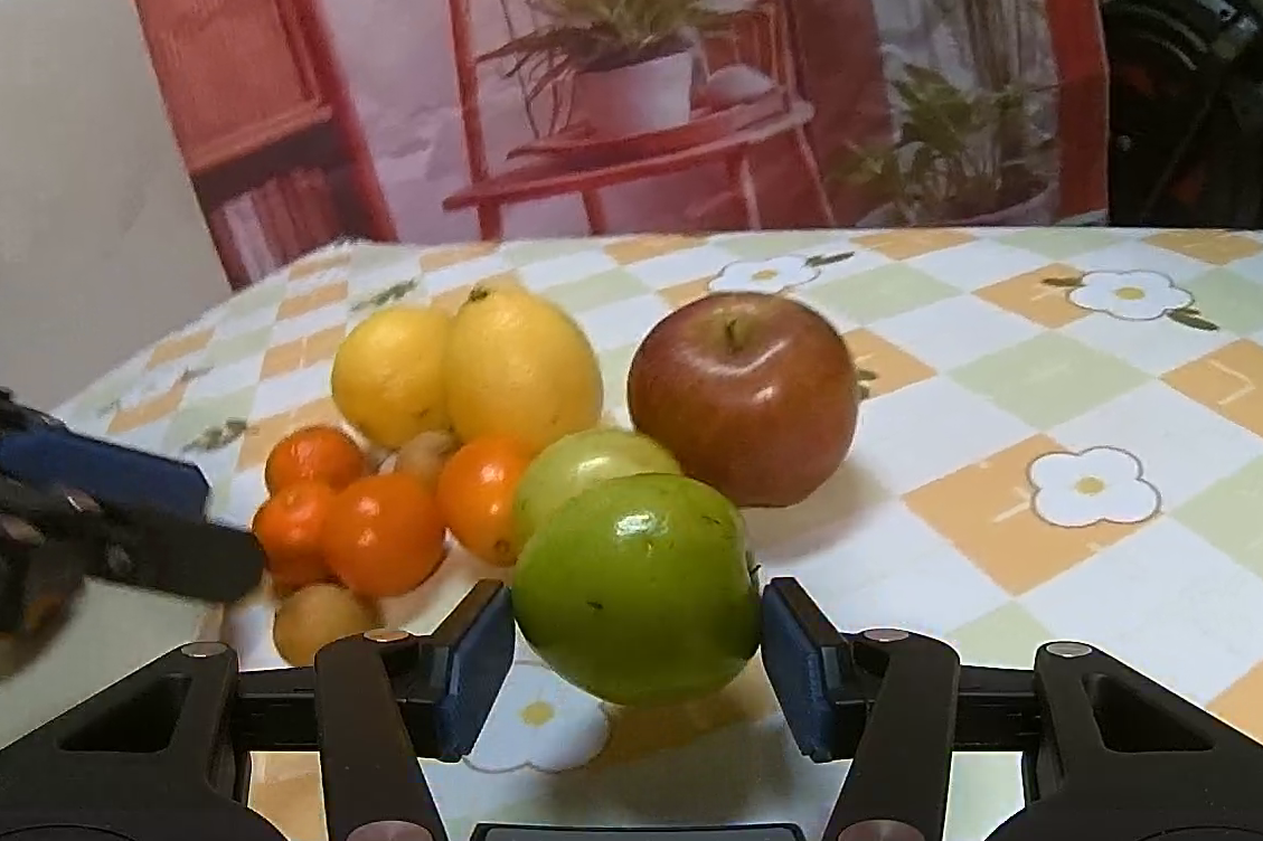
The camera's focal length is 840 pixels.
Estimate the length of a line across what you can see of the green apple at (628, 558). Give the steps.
Real span: about 4.0 cm
Edges: (615, 478), (653, 706)
Apparent span = sqrt((653 - 615)^2 + (706 - 478)^2) = 231 px
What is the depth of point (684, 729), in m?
0.18
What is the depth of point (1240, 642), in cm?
14.9
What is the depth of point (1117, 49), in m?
1.04
